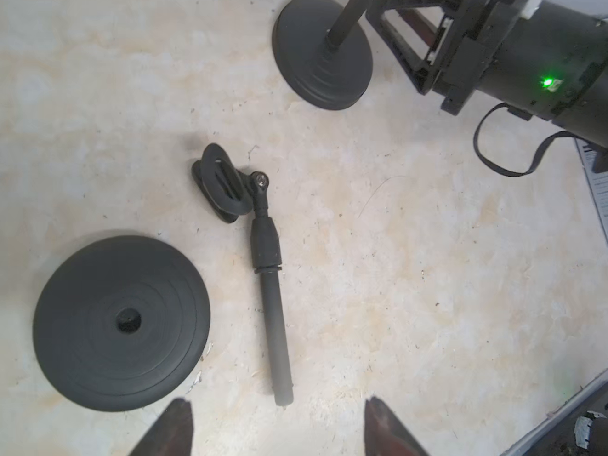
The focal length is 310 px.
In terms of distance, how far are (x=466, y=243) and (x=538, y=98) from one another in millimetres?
201

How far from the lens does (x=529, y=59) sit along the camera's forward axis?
0.697ft

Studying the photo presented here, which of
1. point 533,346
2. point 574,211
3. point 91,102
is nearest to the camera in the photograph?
point 91,102

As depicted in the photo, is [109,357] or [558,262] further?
[558,262]

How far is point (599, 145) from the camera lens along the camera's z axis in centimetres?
22.7

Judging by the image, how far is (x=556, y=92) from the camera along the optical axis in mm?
215

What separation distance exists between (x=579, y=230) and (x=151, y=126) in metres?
0.594

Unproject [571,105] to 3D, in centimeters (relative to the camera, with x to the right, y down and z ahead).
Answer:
(16.4, -7.2, 21.5)

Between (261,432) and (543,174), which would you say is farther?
(543,174)

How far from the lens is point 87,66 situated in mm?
234

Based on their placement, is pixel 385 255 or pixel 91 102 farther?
pixel 385 255

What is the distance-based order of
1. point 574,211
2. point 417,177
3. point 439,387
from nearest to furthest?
point 439,387
point 417,177
point 574,211

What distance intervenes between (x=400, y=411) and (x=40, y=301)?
317 mm

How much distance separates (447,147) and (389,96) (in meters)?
0.097

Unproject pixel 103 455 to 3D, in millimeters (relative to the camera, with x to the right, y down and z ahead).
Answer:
(-138, 146, 193)

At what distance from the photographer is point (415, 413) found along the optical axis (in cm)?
31.7

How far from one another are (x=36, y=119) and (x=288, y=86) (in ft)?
0.733

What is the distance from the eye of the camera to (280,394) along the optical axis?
0.248 metres

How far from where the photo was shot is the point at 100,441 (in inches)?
7.63

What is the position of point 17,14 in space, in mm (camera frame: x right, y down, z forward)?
(-222, -155, 218)

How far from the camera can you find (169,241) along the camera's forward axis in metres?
0.240

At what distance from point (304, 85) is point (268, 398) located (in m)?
0.275

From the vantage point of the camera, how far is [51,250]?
20.1cm
